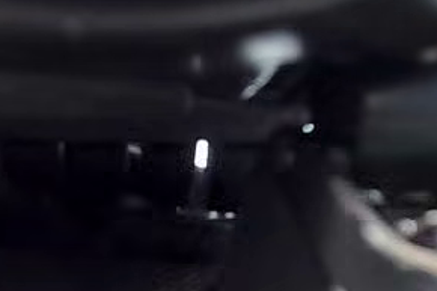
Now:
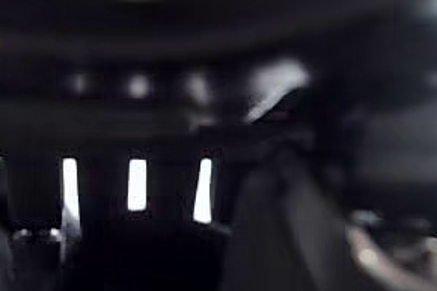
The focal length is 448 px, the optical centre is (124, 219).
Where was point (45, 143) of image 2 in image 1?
on the gripper
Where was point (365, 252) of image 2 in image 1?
moved
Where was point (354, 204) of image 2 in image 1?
on the gripper
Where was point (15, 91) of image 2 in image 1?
on the gripper
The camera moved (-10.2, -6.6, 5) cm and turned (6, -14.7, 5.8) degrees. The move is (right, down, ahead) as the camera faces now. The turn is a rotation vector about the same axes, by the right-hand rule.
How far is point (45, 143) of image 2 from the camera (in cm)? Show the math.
In image 1: it moves with the camera, so can't triangulate
Depth by eye ≈ 6.5 cm
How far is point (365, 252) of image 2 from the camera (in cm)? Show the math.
In image 1: it moved, so can't triangulate
Depth by eye ≈ 4.0 cm
